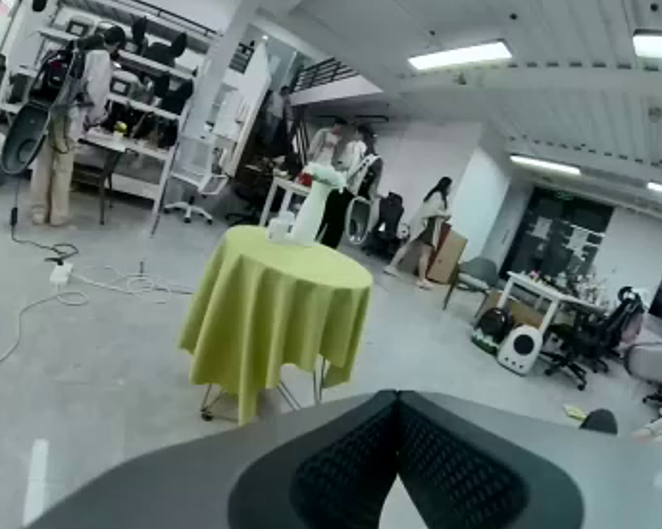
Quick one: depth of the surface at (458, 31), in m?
About 2.24 m.
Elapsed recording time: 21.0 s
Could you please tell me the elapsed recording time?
21.0 s
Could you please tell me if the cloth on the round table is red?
No, the cloth is yellow-green.
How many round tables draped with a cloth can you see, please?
There is one round table draped with a cloth.
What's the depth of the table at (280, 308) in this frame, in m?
About 0.76 m.
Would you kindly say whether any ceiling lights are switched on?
Yes, there are ceiling lights switched on.
